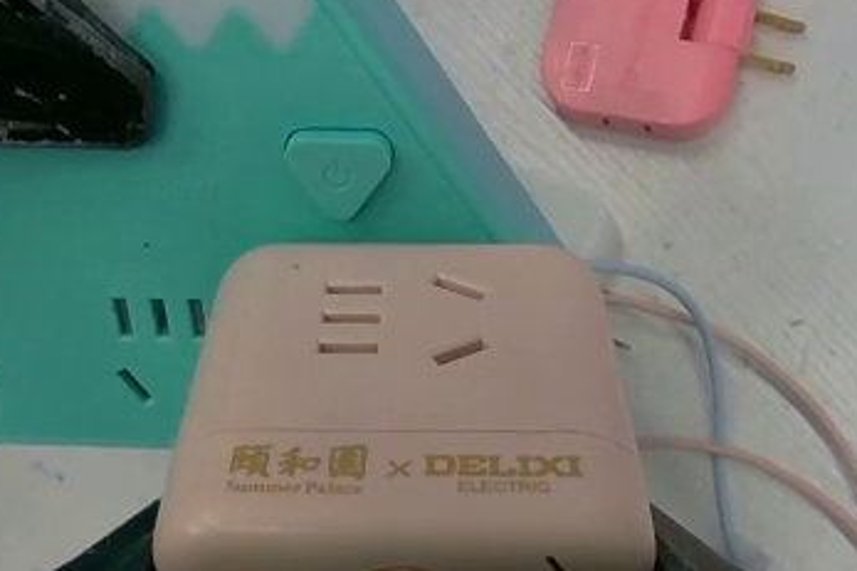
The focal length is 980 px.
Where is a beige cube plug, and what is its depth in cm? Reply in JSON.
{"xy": [406, 540], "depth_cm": 10.1}
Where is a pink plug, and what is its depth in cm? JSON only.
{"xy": [653, 18], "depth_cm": 28.3}
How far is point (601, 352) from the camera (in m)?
0.120
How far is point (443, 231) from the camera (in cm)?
14.6
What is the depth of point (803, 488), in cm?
27.9
